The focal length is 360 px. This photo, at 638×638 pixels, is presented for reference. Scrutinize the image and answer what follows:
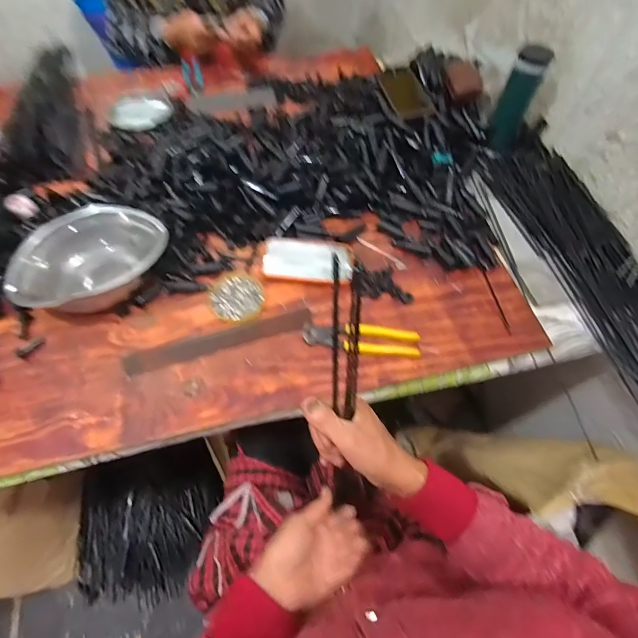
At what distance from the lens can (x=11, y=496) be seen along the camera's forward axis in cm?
76.2

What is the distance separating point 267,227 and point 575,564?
22.71 inches

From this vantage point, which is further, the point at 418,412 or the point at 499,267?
the point at 418,412

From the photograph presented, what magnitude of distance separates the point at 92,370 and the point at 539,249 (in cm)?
74.5

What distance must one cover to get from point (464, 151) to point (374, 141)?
7.33 inches

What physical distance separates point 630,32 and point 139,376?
0.90 meters

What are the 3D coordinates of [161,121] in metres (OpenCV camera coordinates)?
(-0.344, -0.430, 0.782)

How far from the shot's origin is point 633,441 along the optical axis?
0.70 m

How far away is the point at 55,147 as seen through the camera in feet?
2.36

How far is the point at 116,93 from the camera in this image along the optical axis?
0.84 m

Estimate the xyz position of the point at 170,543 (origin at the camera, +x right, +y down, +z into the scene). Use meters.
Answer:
(-0.384, 0.579, 0.925)

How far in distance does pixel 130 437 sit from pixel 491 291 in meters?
0.57

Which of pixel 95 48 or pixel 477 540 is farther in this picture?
pixel 95 48

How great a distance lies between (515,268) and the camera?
2.036ft

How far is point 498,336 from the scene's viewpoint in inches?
21.48

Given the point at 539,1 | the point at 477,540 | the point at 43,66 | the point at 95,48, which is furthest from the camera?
the point at 95,48

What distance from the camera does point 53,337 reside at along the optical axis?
52.8 centimetres

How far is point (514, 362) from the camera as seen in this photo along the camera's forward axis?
55.0cm

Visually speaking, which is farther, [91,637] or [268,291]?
[91,637]

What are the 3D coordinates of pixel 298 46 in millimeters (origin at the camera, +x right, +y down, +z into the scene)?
(-88, -1154, 1519)

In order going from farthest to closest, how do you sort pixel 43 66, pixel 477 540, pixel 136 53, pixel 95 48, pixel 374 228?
pixel 95 48 > pixel 136 53 > pixel 43 66 > pixel 374 228 > pixel 477 540

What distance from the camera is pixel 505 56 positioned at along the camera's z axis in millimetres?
802

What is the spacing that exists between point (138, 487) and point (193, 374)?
26.34 inches
